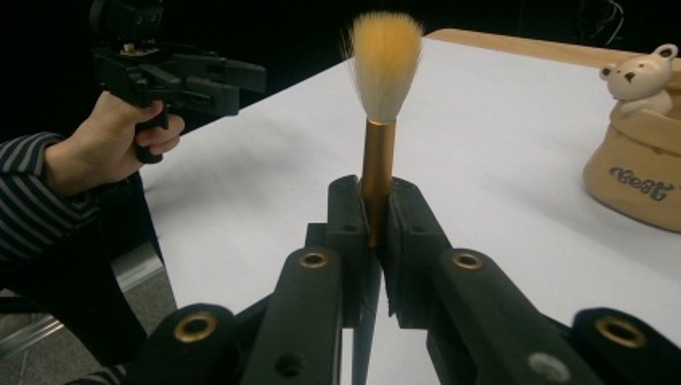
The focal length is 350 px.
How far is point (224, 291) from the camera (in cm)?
27.1
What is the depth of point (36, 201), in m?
0.308
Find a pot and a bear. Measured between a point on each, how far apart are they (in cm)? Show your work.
Pot: at (636, 164), depth ≈ 21.3 cm
Bear: at (638, 77), depth ≈ 19.4 cm
Offset in the image plane ≈ 5.0 cm
Depth offset = 21.3 - 19.4 = 1.9 cm
Distance = sqrt(offset in the image plane^2 + depth offset^2) = sqrt(5.0^2 + 1.9^2) = 5.3 cm
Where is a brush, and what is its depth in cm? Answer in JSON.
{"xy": [379, 121], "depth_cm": 8.6}
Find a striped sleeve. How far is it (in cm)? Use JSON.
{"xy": [31, 206], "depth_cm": 30.8}
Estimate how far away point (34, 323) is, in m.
1.272
